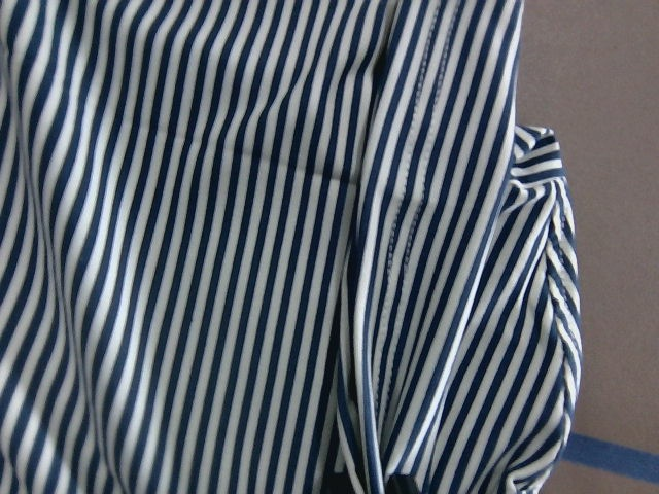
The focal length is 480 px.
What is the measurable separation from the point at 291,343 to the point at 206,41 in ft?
0.34

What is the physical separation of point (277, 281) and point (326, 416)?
0.05 metres

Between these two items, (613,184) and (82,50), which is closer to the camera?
(82,50)

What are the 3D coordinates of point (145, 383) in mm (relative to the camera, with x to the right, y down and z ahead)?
(-58, 43, 148)

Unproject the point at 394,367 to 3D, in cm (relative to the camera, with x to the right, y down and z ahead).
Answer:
(2.1, 4.0, 15.4)

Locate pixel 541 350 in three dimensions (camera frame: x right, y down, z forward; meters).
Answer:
(0.069, 0.034, 0.156)

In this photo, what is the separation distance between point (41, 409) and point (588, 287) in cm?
18.7

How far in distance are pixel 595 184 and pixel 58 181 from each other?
184mm

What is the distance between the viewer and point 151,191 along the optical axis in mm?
156

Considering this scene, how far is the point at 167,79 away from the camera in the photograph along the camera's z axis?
157mm

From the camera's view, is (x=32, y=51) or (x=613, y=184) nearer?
(x=32, y=51)

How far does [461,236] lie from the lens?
0.503 feet

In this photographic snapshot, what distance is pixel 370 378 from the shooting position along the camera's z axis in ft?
0.49

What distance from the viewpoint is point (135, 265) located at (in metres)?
0.15

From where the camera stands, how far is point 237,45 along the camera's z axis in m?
0.16

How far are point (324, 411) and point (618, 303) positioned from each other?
0.369ft

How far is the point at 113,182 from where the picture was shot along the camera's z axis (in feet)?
0.50

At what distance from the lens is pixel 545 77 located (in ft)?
0.59

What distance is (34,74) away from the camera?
14.5 cm

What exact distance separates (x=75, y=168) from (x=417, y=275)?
0.367ft

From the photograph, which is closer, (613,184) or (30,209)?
(30,209)
